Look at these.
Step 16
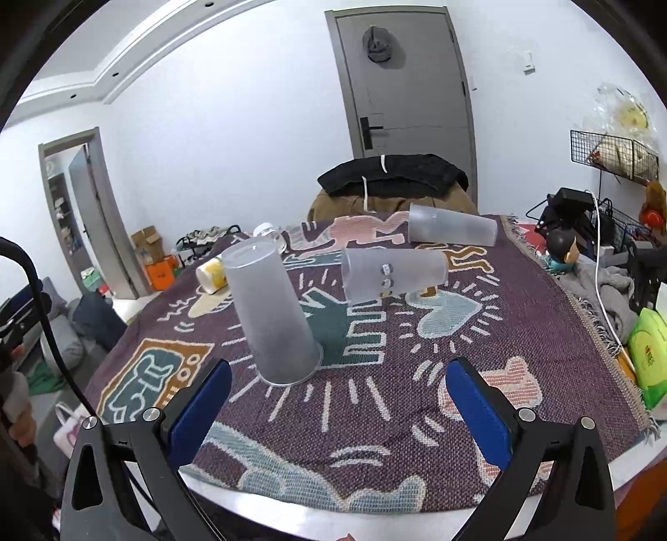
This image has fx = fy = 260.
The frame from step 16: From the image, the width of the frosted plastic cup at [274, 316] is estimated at 65 millimeters.
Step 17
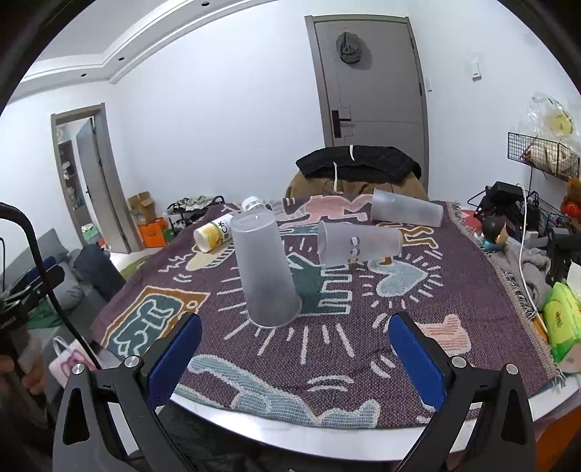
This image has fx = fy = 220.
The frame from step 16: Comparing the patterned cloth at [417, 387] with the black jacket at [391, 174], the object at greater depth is the black jacket.
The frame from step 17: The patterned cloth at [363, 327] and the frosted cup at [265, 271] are 151 millimeters apart.
